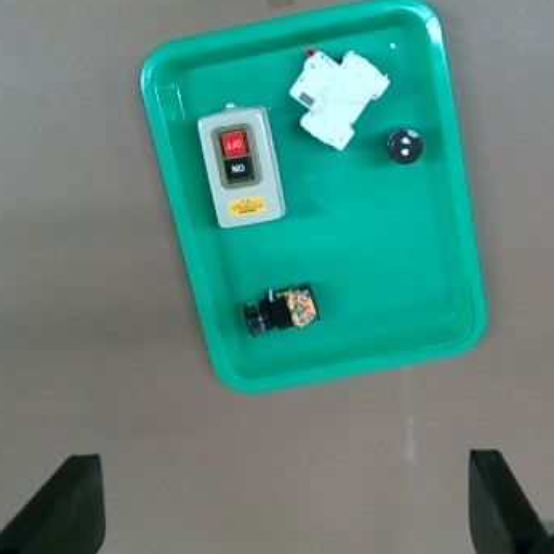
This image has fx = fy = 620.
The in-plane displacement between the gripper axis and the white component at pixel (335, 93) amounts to 0.02 meters right and 0.15 meters up.
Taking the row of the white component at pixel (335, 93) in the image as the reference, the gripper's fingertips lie below it.
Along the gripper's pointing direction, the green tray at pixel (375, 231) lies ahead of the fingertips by 0.43 meters.
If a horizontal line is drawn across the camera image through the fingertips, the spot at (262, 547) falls below it.
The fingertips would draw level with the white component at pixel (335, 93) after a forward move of 0.38 meters.
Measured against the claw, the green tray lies right.
